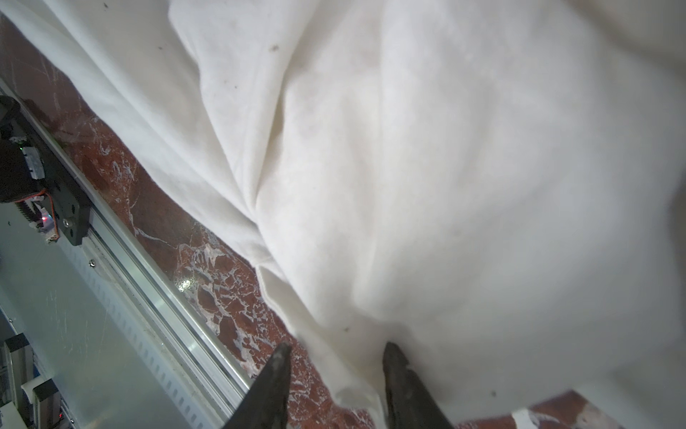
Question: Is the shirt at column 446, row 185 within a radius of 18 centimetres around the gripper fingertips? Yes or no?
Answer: Yes

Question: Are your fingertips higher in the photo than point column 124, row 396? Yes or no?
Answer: Yes

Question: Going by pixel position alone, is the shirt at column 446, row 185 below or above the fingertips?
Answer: Above

